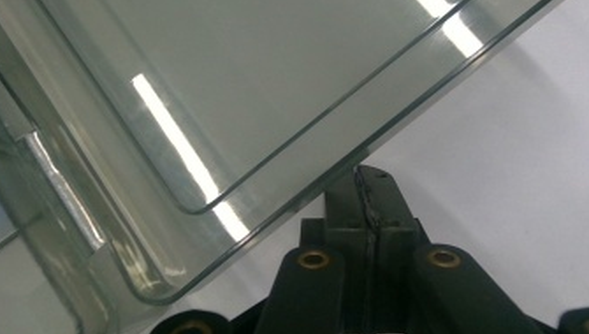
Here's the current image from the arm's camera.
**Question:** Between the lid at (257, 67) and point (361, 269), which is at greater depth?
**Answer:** Of the lid at (257, 67) and point (361, 269), the more distant from the viewpoint is the lid at (257, 67).

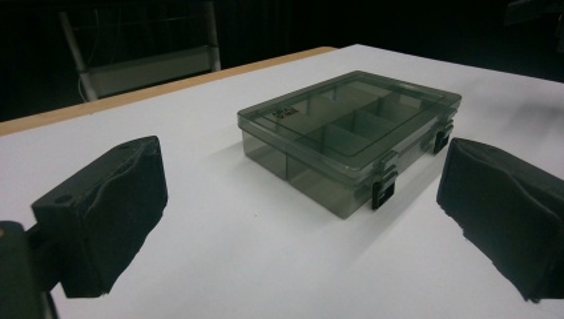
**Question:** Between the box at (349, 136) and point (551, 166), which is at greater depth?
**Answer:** Of the box at (349, 136) and point (551, 166), the more distant from the viewpoint is point (551, 166).

